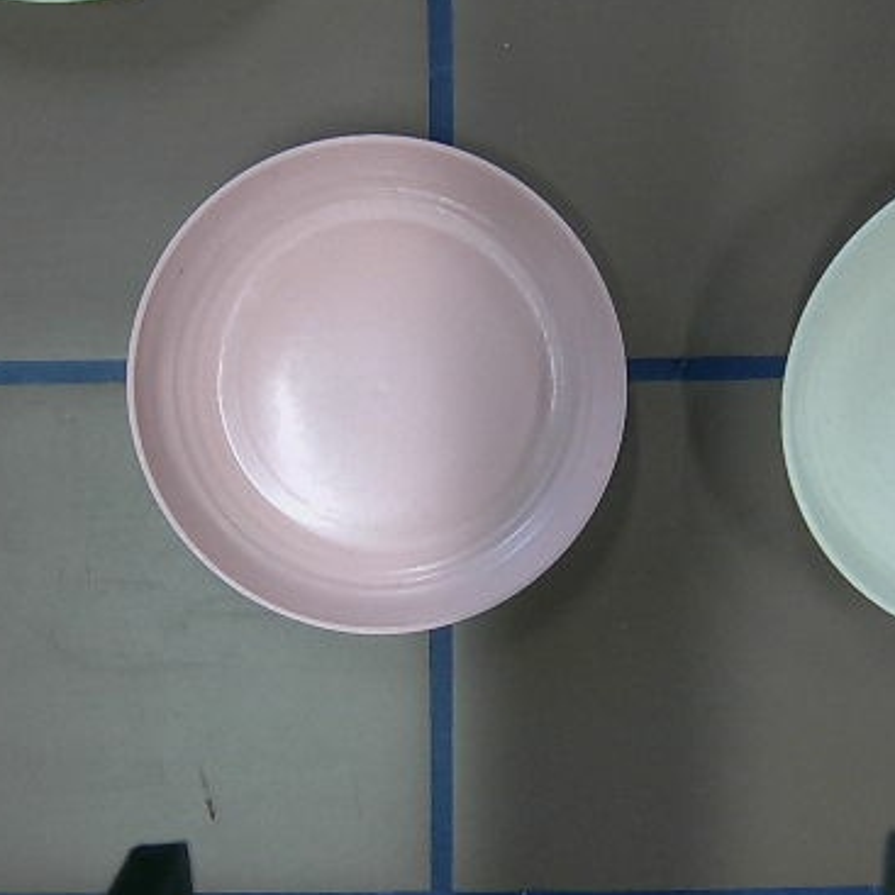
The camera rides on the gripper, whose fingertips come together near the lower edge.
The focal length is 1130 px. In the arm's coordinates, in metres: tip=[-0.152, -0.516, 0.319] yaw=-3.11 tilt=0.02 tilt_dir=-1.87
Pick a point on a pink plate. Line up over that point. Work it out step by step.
Pink plate: at (376, 381)
Going straight down, the gripper lands at: (472, 522)
Error right in the image ≈ -0.039 m
Error up in the image ≈ 0.062 m
Image right, in the arm's axes = (cos(yaw), sin(yaw)) = (cos(-3.11), sin(-3.11)) = (-1.000, -0.032)
Image up, in the arm's axes = (-sin(yaw), cos(yaw)) = (0.032, -1.000)
Move = error right * image right + error up * image up = -0.039 * (-1.000, -0.032) + 0.062 * (0.032, -1.000) = (0.041, -0.061) m
Target = tip + move = (-0.152, -0.516) + (0.041, -0.061) = (-0.111, -0.577) m
Distance to move = sqrt(0.041^2 + (-0.061)^2) = 0.073 m
Lined up already (within 0.02 m)? 0.073 >= 0.02, so no
